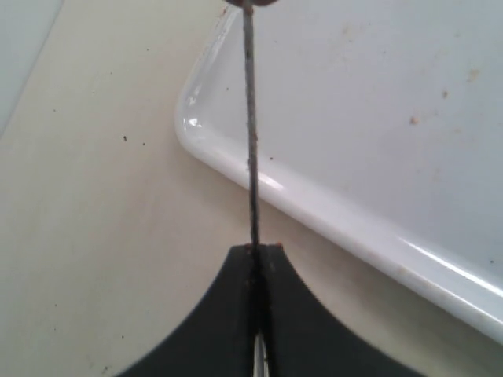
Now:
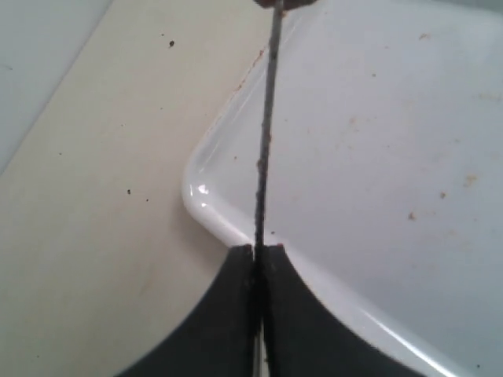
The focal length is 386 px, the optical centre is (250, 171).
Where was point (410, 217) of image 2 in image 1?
[412, 122]
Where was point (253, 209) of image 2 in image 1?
[248, 137]
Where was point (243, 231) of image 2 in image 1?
[239, 158]
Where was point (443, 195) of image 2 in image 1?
[445, 94]
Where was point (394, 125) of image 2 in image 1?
[390, 28]
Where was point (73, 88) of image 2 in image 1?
[59, 42]
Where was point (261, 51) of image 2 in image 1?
out of view
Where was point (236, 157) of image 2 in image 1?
[227, 87]
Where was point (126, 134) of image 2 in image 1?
[116, 80]
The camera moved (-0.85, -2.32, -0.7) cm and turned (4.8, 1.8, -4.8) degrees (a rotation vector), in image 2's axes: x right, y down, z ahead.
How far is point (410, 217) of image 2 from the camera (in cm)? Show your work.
In image 1: (412, 122)
Lens distortion: small
With the camera's turn undone = (412, 122) rotated by (-4.8, -1.8, 4.8) degrees = (399, 168)
Disparity in y = 168 − 217 = -49 px
Pixels from centre = 168 − 171 = -3 px
Depth = (focal length × move down − pixels from centre × move ahead) ÷ disparity = (386 × (-2.32) − (-3) × (-0.7)) ÷ (-49) = (-895.52 − 2.1) ÷ (-49) = -897.62 ÷ (-49) = 18.3 cm
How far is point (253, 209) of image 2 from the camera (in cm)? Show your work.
In image 1: (248, 137)
Lens distortion: small
With the camera's turn undone = (248, 137) rotated by (-4.8, -1.8, 4.8) degrees = (237, 169)
Disparity in y = 169 − 209 = -40 px
Pixels from centre = 169 − 171 = -2 px
Depth = (focal length × move down − pixels from centre × move ahead) ÷ disparity = (386 × (-2.32) − (-2) × (-0.7)) ÷ (-40) = (-895.52 − 1.4) ÷ (-40) = -896.92 ÷ (-40) = 22.4 cm
